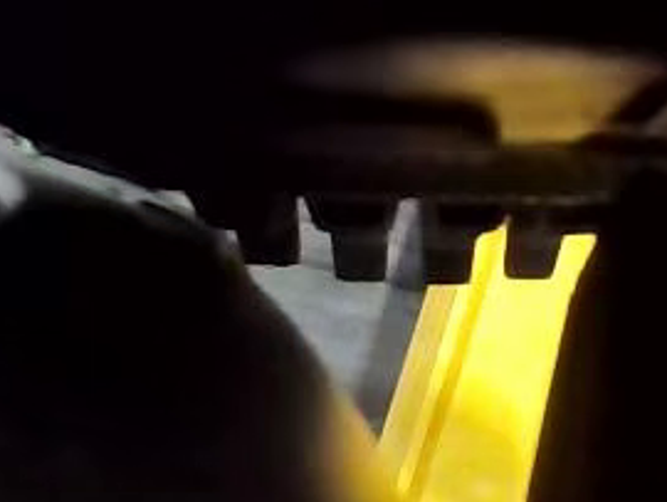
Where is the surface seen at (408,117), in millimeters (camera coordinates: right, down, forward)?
(7, -12, 67)

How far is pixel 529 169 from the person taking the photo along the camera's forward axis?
0.075 meters

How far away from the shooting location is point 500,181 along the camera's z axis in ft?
0.257

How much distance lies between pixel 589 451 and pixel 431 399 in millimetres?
482

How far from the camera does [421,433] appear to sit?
1.782ft

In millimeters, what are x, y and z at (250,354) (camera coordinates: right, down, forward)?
(-9, 12, 86)

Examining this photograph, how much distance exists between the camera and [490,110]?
0.210 feet

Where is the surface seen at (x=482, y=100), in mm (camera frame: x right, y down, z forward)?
(13, -13, 63)

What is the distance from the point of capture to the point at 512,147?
7.0cm

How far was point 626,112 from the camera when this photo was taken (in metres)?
0.061

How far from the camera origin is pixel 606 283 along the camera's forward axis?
0.235ft

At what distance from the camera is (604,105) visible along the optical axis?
2.39 inches

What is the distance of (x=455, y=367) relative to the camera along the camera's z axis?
0.539 metres
